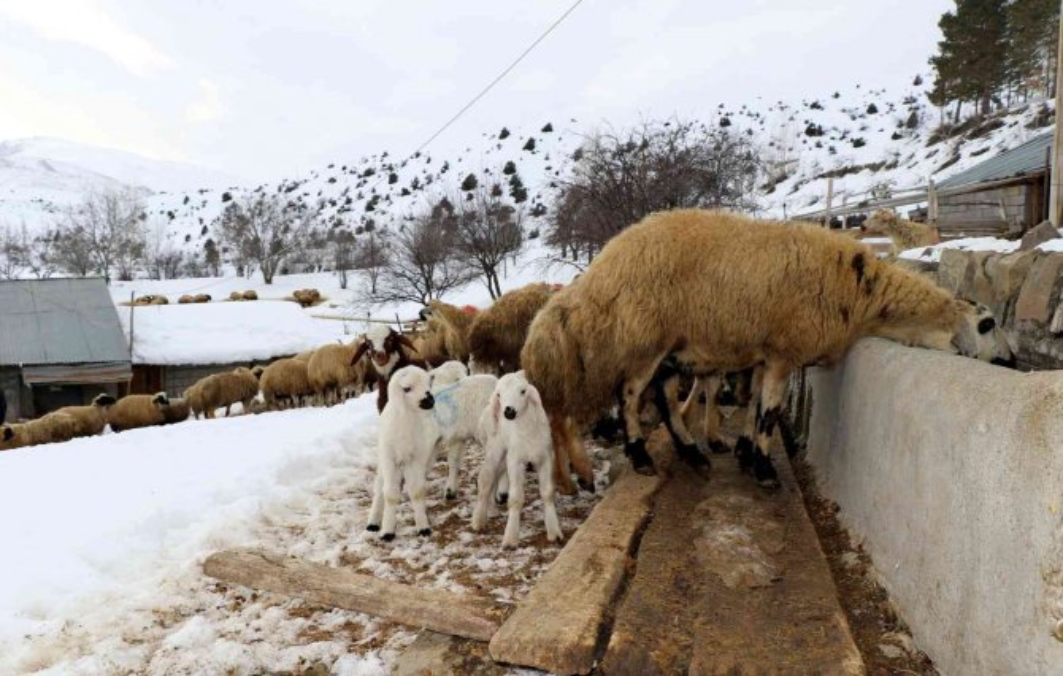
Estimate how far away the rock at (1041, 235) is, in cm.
666.6
